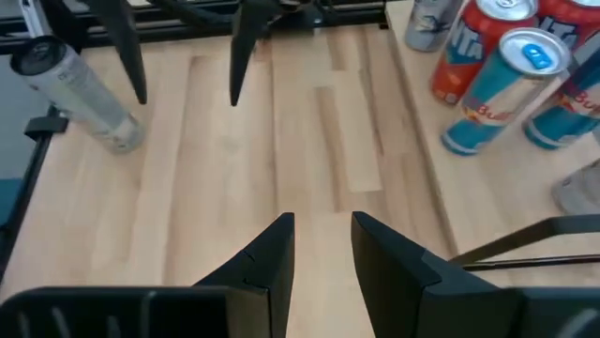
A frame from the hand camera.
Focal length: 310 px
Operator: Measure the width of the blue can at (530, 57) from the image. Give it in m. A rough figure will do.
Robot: 0.05 meters
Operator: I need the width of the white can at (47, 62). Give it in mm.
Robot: 55 millimeters
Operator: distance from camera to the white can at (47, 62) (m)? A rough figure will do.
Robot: 0.30 meters
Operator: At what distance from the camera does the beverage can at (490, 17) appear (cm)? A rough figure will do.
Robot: 28 centimeters
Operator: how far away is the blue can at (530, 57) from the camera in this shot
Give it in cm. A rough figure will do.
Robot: 24 centimeters
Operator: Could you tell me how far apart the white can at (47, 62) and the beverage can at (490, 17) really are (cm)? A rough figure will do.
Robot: 43 centimeters
